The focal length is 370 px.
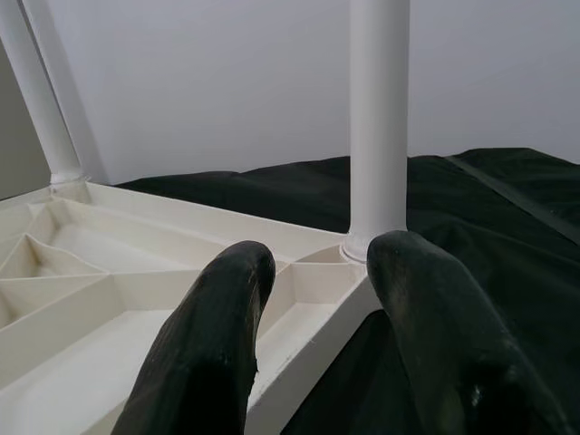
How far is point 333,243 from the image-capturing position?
0.824ft

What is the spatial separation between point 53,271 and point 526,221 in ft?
1.38

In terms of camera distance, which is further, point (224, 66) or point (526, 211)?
point (224, 66)

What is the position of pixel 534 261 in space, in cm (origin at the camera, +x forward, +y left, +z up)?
(27.1, -18.1, -3.5)

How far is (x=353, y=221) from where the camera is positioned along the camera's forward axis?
22.9cm

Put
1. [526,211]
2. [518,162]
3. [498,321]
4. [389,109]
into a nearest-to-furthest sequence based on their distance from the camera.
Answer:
[498,321], [389,109], [526,211], [518,162]

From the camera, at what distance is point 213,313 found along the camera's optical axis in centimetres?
6.4

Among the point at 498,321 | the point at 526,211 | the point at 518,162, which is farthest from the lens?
the point at 518,162

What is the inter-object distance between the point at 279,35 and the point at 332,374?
0.43 metres

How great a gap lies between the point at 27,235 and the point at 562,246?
0.47 metres

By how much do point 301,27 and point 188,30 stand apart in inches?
5.88

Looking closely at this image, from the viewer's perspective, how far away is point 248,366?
6.8cm

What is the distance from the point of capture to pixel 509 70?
1.523 feet

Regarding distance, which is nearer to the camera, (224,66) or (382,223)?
(382,223)

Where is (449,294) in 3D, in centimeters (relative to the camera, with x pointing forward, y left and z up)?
(6.7, -2.9, -1.5)

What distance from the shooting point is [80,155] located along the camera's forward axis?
54.0 cm

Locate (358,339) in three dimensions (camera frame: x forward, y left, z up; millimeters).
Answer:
(208, -39, -71)

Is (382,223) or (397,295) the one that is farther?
(382,223)

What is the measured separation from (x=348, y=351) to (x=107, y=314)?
171 mm

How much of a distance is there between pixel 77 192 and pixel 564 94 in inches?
25.18

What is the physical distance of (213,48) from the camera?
492 mm

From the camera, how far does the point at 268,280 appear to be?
0.09m

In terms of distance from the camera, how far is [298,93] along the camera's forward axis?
19.74 inches
